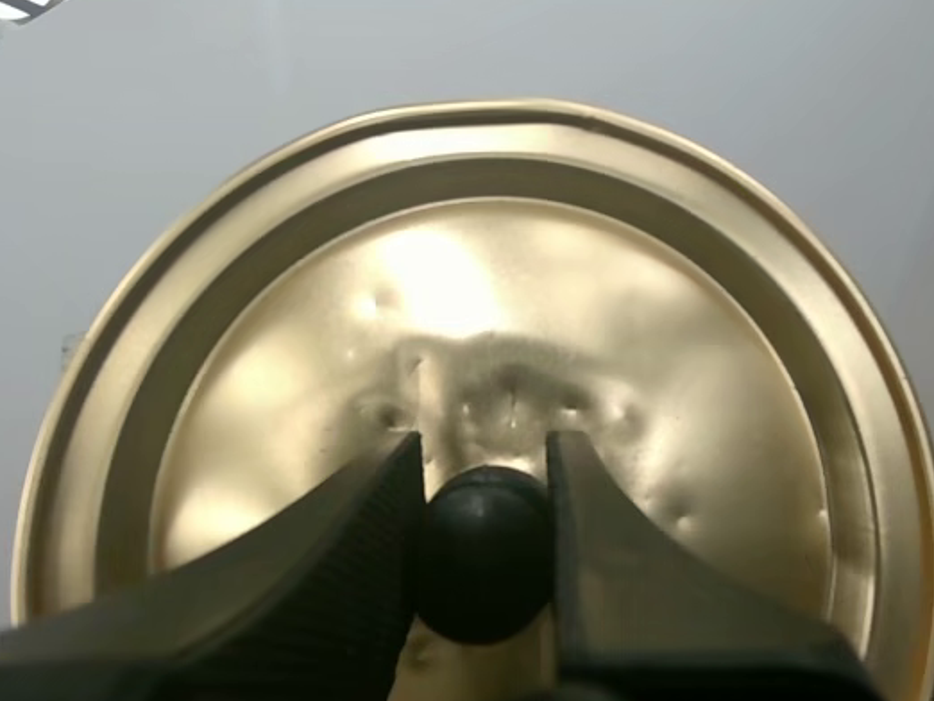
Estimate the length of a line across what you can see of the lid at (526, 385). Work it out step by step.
True span ≈ 16.1 cm
Edge pixels: (85, 339), (923, 428)
Span in the image = √((923 - 85)² + (428 - 339)²) = 843 px
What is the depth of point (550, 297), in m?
0.147
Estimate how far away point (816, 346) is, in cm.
13.8
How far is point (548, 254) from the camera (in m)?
0.149
